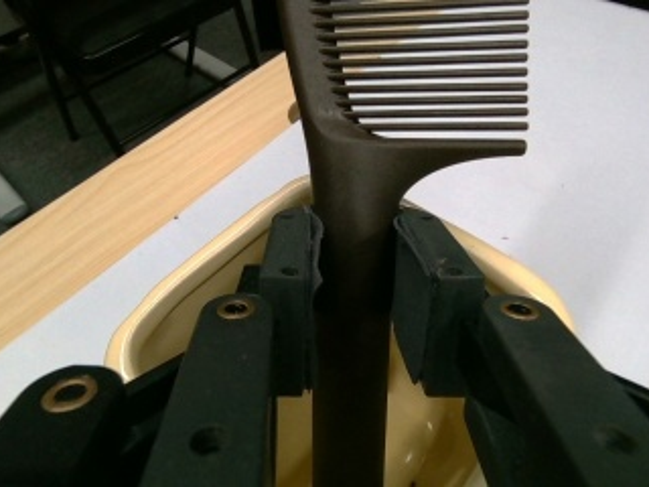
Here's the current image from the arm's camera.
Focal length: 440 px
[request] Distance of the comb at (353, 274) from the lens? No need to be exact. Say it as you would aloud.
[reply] One hundred two millimetres
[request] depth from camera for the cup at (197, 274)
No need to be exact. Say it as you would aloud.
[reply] One hundred seven millimetres
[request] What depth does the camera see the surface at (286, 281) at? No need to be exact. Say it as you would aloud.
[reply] Seventy-eight millimetres
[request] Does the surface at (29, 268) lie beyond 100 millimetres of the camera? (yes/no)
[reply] Yes
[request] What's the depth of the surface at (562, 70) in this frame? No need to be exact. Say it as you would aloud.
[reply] Three hundred twenty-six millimetres
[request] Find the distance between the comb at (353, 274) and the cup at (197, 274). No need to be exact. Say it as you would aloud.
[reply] Thirty-eight millimetres
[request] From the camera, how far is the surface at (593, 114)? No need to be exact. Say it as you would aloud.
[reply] Two hundred ninety-five millimetres
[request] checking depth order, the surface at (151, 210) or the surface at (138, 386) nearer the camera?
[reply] The surface at (138, 386)
